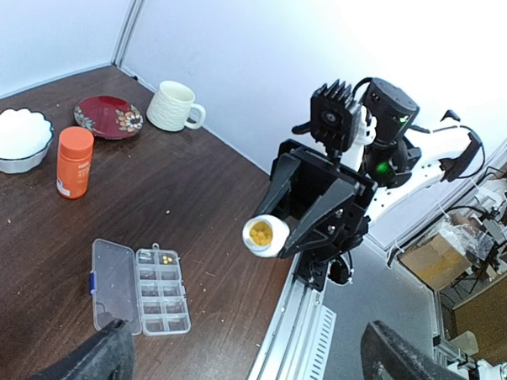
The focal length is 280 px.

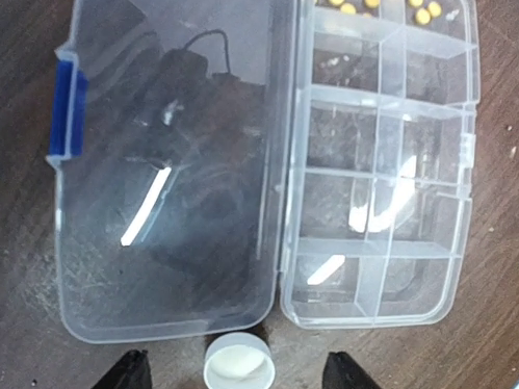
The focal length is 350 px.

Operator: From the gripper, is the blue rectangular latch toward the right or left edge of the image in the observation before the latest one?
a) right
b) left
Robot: b
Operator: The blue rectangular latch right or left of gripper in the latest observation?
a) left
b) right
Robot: a
